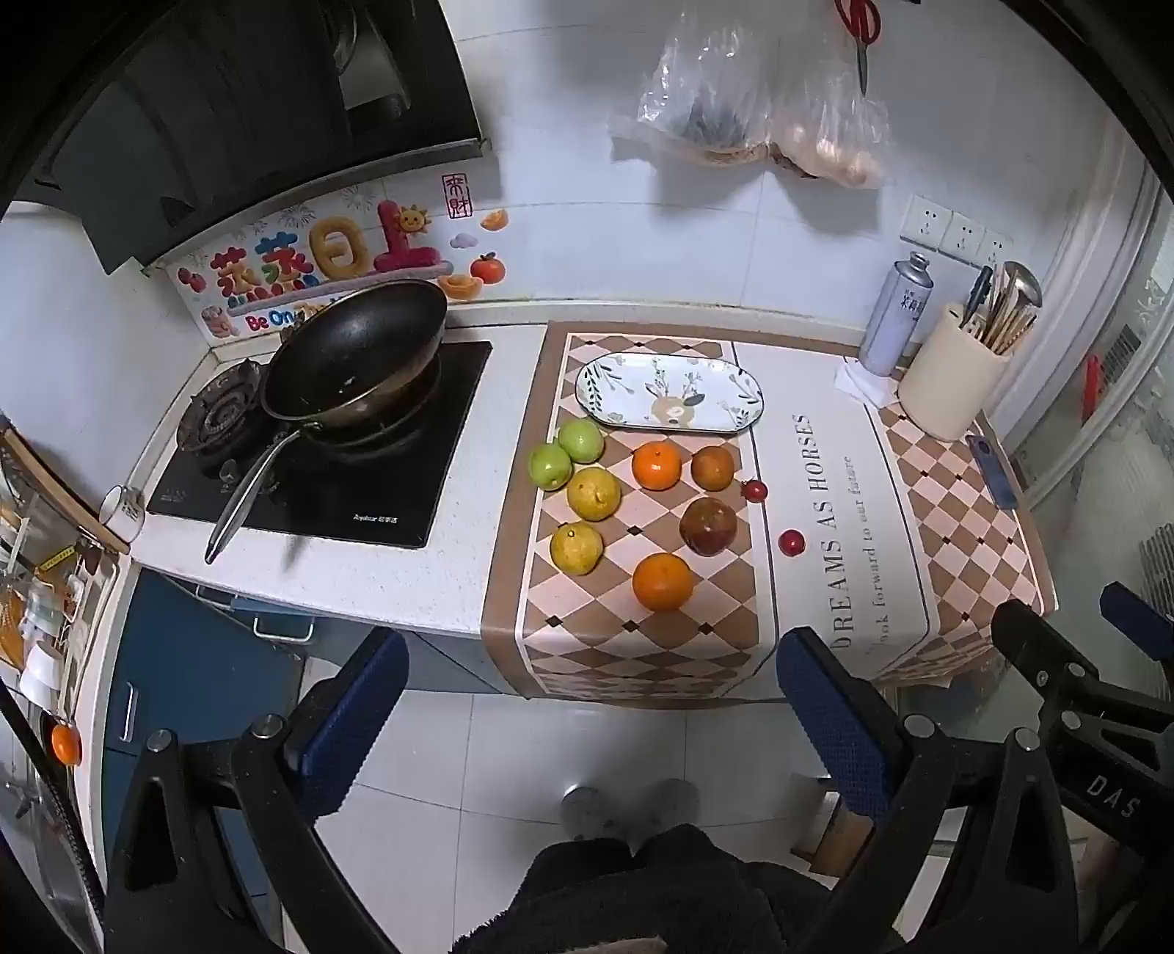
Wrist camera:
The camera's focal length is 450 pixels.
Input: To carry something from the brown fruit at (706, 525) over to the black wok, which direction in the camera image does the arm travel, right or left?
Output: left
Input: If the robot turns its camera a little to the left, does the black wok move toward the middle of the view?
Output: yes
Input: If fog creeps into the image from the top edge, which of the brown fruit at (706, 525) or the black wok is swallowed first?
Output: the black wok
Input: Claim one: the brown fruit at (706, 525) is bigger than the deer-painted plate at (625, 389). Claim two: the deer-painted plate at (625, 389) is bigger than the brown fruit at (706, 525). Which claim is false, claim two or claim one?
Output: claim one
